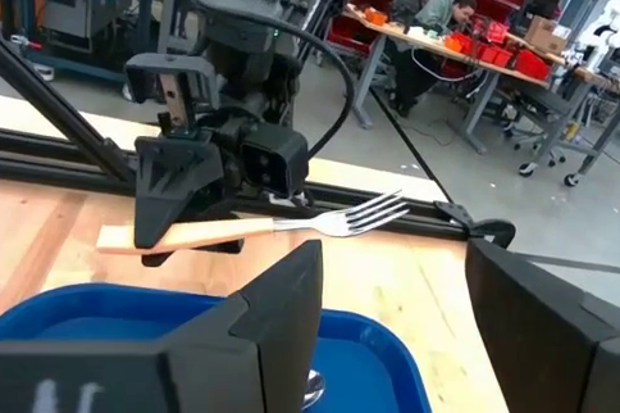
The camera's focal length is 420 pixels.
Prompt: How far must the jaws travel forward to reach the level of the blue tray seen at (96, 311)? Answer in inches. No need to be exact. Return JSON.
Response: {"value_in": 8}

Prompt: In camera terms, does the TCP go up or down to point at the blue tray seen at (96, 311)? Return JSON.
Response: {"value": "down"}

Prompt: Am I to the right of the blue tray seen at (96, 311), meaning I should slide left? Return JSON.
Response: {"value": true}

